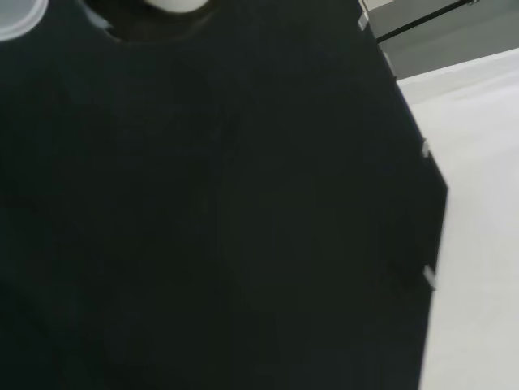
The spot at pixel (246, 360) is 0.0 cm above the tabletop.
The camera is 32.0 cm above the tabletop.
